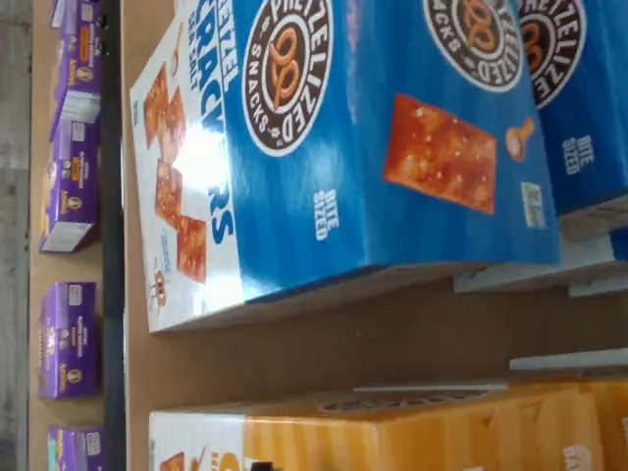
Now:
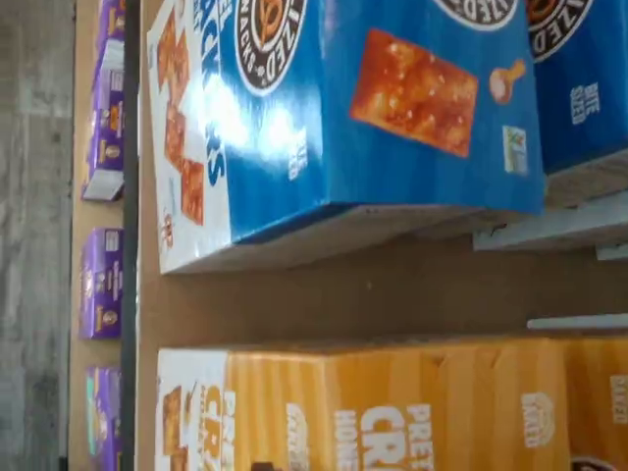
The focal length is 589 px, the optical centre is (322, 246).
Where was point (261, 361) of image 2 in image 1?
[292, 427]
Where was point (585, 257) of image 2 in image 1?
[558, 295]
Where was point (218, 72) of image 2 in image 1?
[223, 131]
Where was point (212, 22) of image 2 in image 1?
[214, 82]
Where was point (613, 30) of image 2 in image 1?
[602, 86]
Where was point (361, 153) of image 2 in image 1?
[396, 214]
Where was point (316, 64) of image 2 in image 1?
[345, 128]
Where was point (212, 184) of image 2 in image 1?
[217, 242]
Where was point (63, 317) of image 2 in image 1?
[20, 376]
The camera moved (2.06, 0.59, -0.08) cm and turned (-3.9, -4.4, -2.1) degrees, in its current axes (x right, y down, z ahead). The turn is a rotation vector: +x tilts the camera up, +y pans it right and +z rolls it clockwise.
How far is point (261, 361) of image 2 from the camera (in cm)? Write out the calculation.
In image 1: (292, 427)
Lens distortion: small
With the camera's turn undone = (292, 427) rotated by (3.9, 4.4, 2.1) degrees = (332, 383)
Disparity in x = 332 - 261 = 71 px
Pixels from centre = 332 - 322 = 10 px
Depth = (focal length × move right - pixels from centre × move ahead) / disparity = (589 × 2.06 - 10 × (-0.08)) / 71 = (1213.34 - (-0.8)) / 71 = 1214.14 / 71 = 17.1 cm
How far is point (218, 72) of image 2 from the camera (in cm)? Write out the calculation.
In image 1: (223, 131)
Lens distortion: small
With the camera's turn undone = (223, 131) rotated by (3.9, 4.4, 2.1) degrees = (273, 87)
Disparity in x = 273 - 218 = 55 px
Pixels from centre = 273 - 322 = -49 px
Depth = (focal length × move right - pixels from centre × move ahead) / disparity = (589 × 2.06 - (-49) × (-0.08)) / 55 = (1213.34 - 3.92) / 55 = 1209.42 / 55 = 22.0 cm
